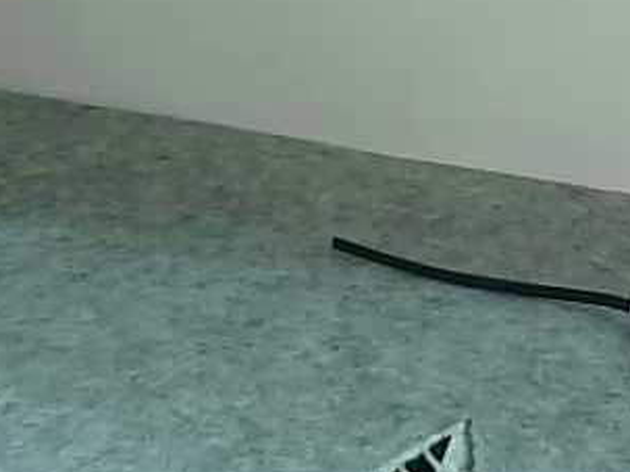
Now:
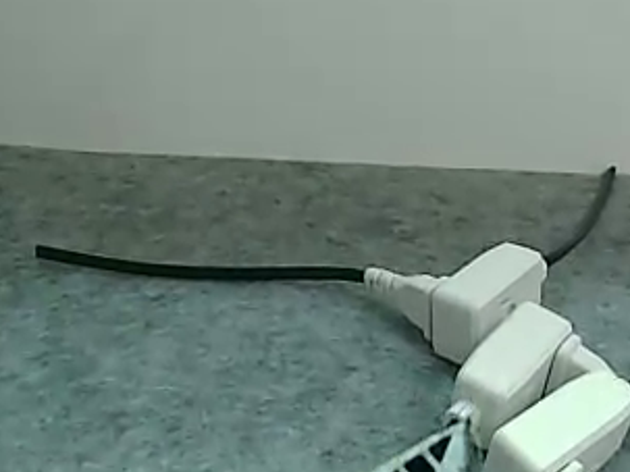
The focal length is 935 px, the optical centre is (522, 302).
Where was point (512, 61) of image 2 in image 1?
out of view
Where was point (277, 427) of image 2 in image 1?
[540, 442]
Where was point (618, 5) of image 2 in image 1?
out of view
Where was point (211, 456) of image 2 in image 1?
[478, 459]
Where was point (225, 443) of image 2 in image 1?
[492, 450]
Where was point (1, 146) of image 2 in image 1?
[305, 141]
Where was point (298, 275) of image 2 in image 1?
[563, 295]
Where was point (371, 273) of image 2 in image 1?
out of view
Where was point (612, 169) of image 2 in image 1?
out of view
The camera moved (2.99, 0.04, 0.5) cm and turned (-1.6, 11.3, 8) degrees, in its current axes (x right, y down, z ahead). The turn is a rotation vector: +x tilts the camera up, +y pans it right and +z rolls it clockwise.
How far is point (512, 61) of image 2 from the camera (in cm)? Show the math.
Same point in image 1: out of view, so can't triangulate
Depth ≈ 44.7 cm
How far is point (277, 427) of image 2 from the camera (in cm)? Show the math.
Same point in image 1: (540, 442)
Lens distortion: small
With the camera's turn undone = (540, 442) rotated by (1.6, -11.3, -8) degrees = (373, 426)
Shift in x = 373 − 277 = 96 px
Pixels from centre = 373 − 522 = -149 px
Depth = (focal length × move right − pixels from centre × move ahead) / shift = (935 × 2.99 − (-149) × 0.5) / 96 = (2795.65 − (-74.5)) / 96 = 2870.15 / 96 = 29.9 cm
